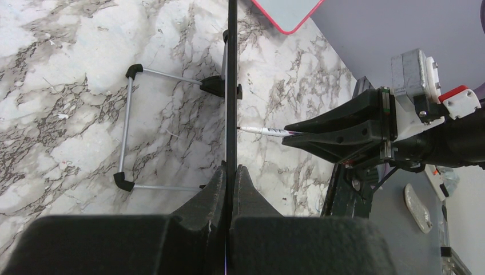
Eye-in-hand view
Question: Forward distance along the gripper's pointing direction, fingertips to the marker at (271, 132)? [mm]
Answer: 138 millimeters.

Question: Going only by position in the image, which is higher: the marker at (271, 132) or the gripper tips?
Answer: In the image, the marker at (271, 132) appears higher than the gripper tips.

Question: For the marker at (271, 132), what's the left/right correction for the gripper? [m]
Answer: That's 0.044 meters to the right.

